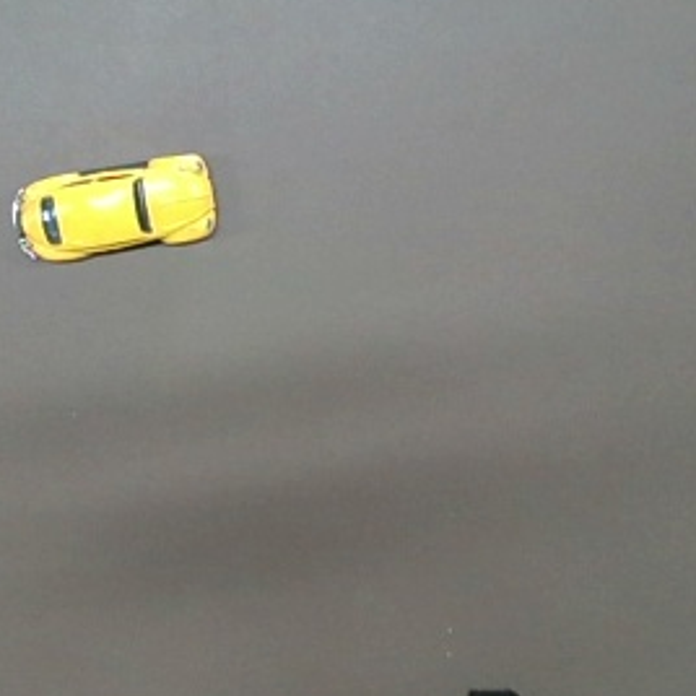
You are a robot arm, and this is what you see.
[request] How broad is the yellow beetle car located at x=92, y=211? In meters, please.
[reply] 0.045 m
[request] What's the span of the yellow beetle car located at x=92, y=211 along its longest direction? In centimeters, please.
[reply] 11.1 cm
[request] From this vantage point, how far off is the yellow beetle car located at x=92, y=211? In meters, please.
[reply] 0.539 m
